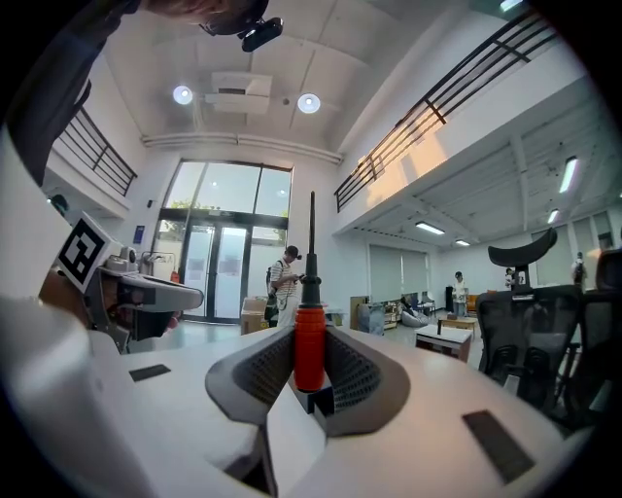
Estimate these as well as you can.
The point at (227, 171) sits 350.4cm from the camera.
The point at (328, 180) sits 413.8cm from the camera.
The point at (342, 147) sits 370.1cm from the camera.
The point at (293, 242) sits 355.2cm from the camera.
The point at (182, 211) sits 300.1cm from the camera.
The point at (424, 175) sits 146.6cm from the camera.
